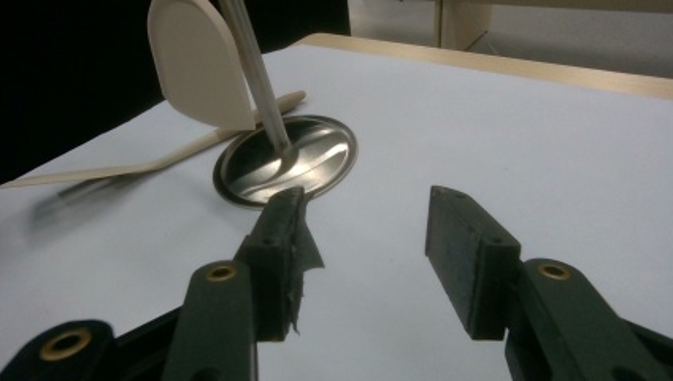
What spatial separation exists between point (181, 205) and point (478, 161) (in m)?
0.269

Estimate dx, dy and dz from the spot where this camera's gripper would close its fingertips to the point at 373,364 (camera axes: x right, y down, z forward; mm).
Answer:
(13, 89, 81)

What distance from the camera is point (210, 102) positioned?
10.68 inches

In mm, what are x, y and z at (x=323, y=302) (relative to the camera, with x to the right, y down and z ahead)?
(-8, 73, 226)

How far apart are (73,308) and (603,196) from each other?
1.310ft

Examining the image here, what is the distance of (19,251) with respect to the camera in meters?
0.307

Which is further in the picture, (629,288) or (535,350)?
(629,288)

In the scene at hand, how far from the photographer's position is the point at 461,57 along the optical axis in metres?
0.472

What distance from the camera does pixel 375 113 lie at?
0.376m

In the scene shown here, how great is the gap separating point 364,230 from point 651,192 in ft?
0.681

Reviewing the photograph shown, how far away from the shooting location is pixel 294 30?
1.202 m

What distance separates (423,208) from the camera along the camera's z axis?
0.269 m

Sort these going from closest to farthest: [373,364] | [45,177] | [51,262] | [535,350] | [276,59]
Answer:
[535,350]
[373,364]
[51,262]
[45,177]
[276,59]

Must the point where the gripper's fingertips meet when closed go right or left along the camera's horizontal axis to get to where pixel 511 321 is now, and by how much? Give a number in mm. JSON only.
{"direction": "right", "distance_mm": 28}

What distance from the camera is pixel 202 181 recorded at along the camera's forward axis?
0.338 meters

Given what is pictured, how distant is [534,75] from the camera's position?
0.412 meters

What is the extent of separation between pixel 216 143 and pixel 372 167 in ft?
0.594

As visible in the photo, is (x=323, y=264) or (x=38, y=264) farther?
(x=38, y=264)

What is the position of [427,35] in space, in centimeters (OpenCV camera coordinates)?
(52.0, -87.4, 192.1)

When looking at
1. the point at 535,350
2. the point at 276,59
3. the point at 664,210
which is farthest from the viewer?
the point at 276,59

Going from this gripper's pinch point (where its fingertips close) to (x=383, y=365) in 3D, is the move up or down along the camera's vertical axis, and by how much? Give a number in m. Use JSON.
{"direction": "down", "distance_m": 0.089}

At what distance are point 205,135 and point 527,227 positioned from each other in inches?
12.92

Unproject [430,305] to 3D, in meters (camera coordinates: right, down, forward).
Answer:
(0.059, 0.070, 0.212)

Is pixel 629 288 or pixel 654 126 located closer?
pixel 629 288

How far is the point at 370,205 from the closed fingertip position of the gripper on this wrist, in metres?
0.169

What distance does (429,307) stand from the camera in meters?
0.212

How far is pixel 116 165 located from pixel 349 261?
29.9 cm
